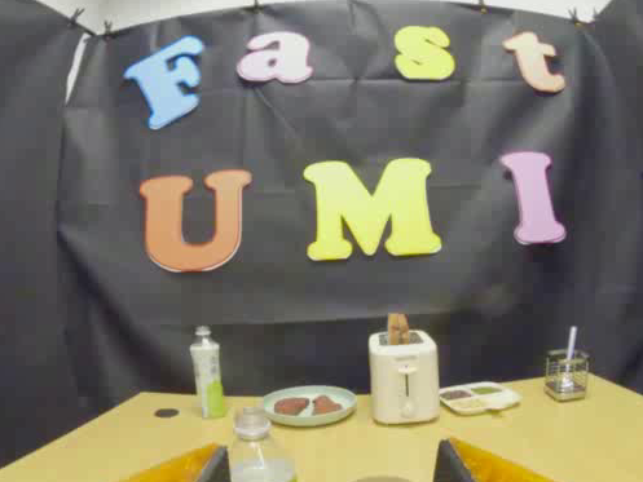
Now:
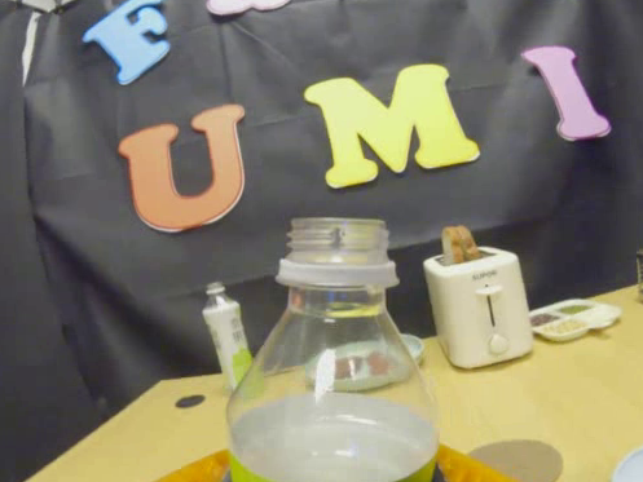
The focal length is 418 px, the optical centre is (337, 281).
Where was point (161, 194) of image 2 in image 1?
[168, 237]
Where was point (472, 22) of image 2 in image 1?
[466, 119]
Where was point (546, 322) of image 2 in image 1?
[458, 397]
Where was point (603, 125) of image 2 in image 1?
[559, 233]
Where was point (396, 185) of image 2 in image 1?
[365, 265]
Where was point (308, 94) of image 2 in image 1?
[307, 172]
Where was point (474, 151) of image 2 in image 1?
[436, 245]
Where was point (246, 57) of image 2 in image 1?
[261, 126]
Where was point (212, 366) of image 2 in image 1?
[189, 388]
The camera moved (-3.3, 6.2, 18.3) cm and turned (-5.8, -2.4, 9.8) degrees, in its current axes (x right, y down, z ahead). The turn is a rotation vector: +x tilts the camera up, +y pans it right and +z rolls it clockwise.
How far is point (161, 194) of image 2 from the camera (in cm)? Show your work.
In image 1: (168, 237)
Lens distortion: too large to triangulate
Depth ≈ 86.0 cm
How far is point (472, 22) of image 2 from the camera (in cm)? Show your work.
In image 1: (466, 119)
Lens distortion: too large to triangulate
Depth ≈ 80.7 cm
